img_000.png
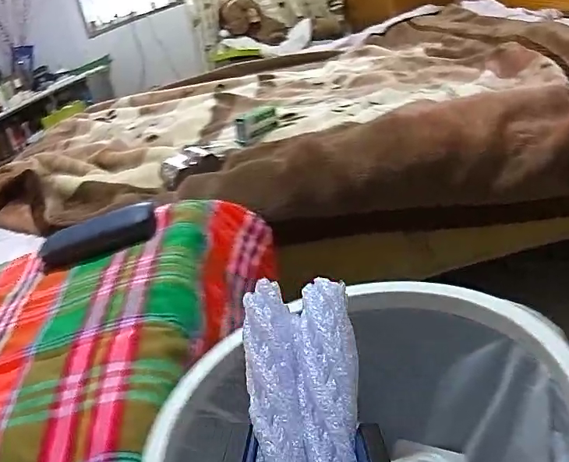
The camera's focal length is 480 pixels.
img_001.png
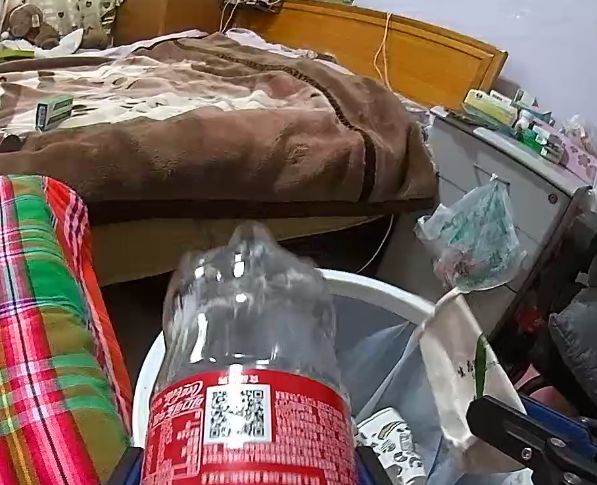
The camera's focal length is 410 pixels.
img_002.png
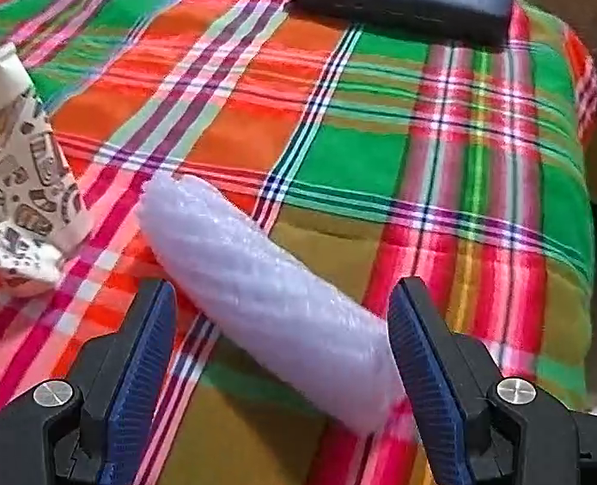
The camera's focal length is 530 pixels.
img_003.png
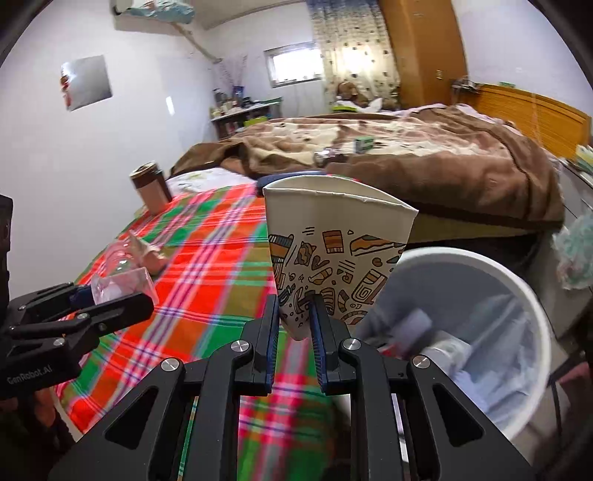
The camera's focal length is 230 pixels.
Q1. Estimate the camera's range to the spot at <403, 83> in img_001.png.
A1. ~1352 mm

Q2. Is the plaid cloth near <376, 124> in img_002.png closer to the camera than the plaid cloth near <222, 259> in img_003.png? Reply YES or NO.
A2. YES

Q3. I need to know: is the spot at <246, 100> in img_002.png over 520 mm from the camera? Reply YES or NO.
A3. NO

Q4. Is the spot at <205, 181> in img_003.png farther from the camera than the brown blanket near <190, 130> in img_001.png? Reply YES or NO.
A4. YES

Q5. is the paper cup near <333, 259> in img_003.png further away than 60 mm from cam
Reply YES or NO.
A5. YES

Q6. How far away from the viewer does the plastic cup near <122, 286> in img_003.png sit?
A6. ~113 mm

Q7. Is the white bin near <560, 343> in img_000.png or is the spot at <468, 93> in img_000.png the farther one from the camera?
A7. the spot at <468, 93> in img_000.png

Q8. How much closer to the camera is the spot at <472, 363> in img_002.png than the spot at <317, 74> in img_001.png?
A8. 1016 mm

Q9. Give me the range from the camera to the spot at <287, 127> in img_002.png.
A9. ~248 mm

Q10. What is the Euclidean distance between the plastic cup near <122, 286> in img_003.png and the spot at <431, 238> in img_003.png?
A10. ~775 mm

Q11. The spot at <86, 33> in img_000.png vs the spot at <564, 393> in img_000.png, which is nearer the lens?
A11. the spot at <564, 393> in img_000.png

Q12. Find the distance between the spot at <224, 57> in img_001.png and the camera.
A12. ~1434 mm

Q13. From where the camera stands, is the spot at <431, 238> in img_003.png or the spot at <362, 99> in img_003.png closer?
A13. the spot at <431, 238> in img_003.png

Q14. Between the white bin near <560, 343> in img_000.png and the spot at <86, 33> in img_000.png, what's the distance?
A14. ~3006 mm

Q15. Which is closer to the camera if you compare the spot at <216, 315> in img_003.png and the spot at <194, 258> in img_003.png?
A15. the spot at <216, 315> in img_003.png

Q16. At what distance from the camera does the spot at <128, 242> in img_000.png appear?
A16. ~499 mm

